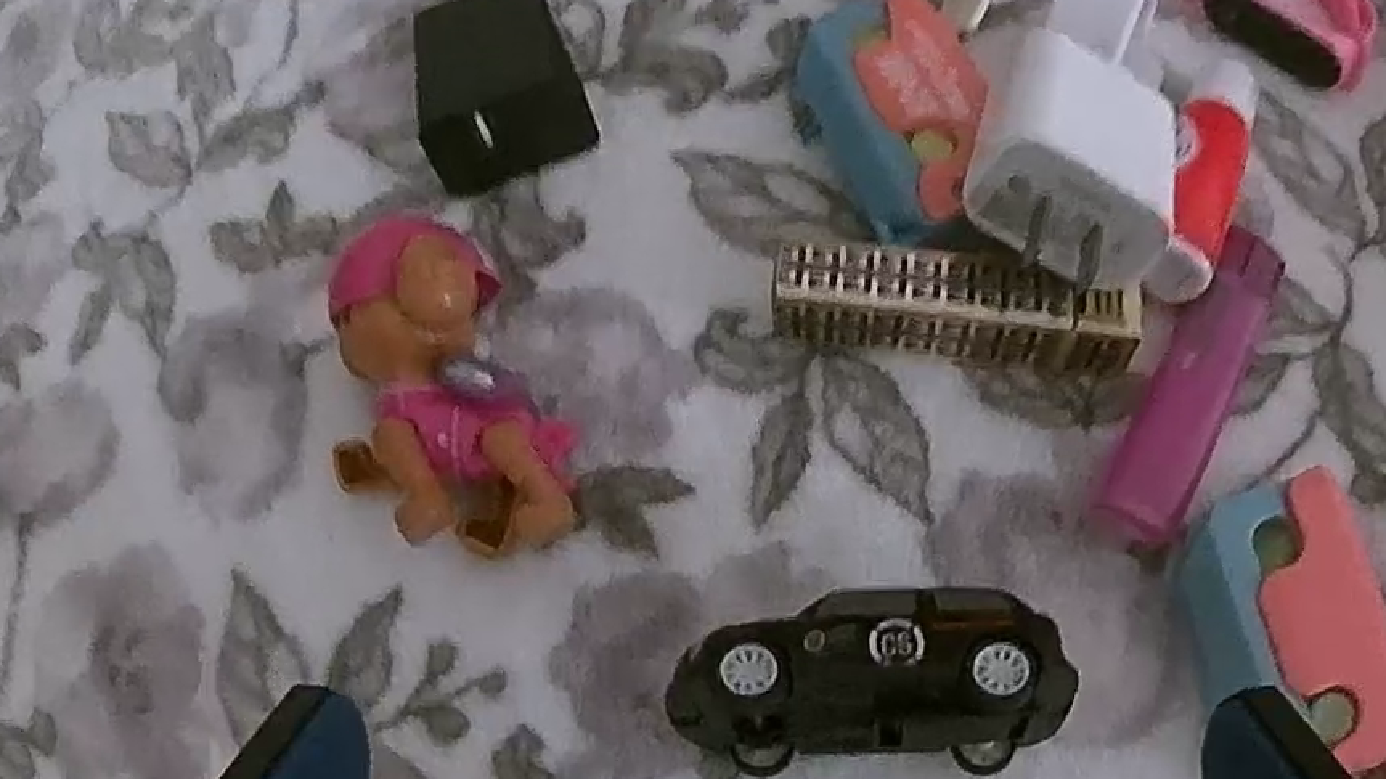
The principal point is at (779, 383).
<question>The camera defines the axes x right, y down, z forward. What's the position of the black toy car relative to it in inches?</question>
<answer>(1.3, 1.8, 6.4)</answer>
